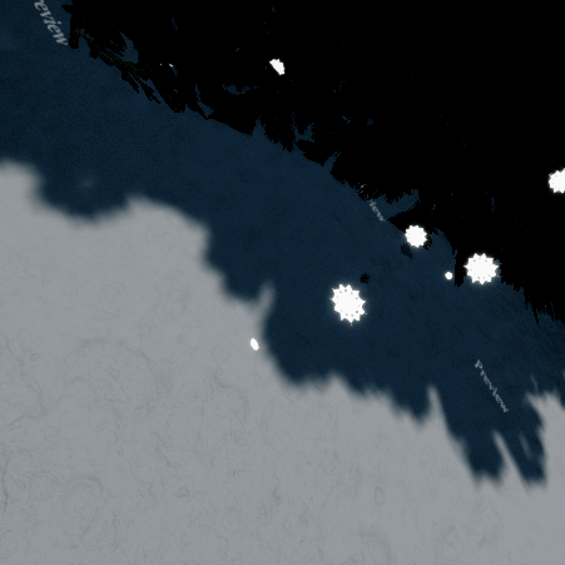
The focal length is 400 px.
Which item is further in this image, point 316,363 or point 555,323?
point 555,323

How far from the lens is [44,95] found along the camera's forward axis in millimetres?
2931

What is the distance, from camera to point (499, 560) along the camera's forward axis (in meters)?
3.72

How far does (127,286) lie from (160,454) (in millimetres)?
1098

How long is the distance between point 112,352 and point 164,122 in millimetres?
2080

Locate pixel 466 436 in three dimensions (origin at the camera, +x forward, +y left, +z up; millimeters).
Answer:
(4097, -1822, -1507)

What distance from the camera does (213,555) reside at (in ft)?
8.15

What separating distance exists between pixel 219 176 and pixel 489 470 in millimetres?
3875

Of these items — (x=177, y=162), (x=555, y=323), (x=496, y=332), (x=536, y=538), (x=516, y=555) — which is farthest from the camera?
(x=555, y=323)

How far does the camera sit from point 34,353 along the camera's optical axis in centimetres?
233

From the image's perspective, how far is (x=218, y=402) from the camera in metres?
2.82

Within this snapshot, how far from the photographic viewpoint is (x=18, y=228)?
2.52 m

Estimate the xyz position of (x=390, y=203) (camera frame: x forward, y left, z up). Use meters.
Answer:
(4.72, -1.28, 0.96)

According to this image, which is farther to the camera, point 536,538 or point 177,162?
point 536,538

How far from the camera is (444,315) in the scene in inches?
185

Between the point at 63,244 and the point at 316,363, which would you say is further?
the point at 316,363

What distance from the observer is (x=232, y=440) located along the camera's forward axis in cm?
277

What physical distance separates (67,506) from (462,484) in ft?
10.9

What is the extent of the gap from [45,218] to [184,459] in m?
1.80

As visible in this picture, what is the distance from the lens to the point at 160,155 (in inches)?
131

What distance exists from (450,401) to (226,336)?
2550 millimetres

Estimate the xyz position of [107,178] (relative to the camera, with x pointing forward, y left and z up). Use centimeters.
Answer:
(298, 133, 80)

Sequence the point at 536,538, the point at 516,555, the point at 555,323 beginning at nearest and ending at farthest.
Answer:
the point at 516,555 → the point at 536,538 → the point at 555,323
